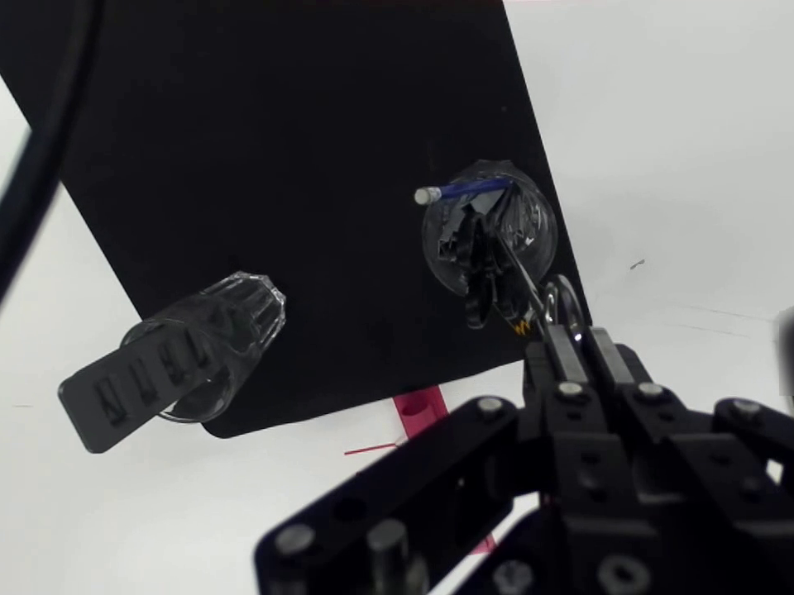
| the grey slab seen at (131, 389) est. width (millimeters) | 50 |
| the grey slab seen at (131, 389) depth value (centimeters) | 36.0 |
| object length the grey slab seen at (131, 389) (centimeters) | 8.4 |
